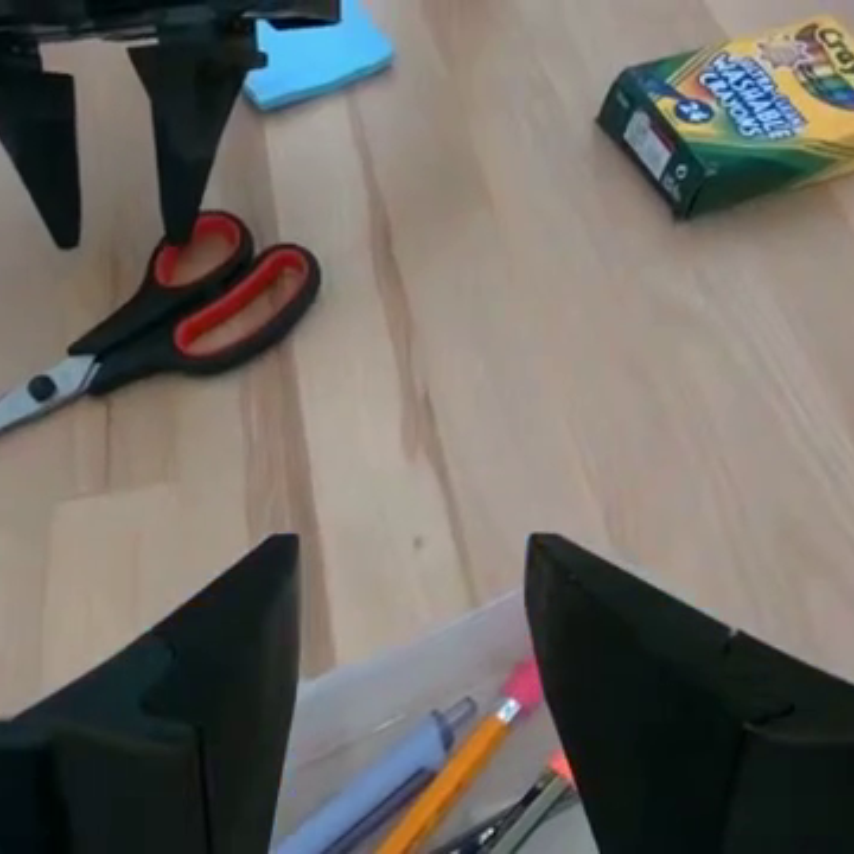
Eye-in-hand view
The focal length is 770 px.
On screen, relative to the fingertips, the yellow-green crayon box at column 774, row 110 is higher.
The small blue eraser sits 34.0 centimetres from the gripper's fingertips.
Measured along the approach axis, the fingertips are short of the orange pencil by 8.4 centimetres.
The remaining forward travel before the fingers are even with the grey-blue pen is 7.1 centimetres.
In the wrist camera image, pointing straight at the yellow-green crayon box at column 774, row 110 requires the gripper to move up.
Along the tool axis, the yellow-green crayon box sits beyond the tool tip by 24.1 centimetres.
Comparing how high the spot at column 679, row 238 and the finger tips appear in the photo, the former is higher.
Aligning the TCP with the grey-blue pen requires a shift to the right.
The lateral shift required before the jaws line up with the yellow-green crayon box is 16.7 centimetres right.
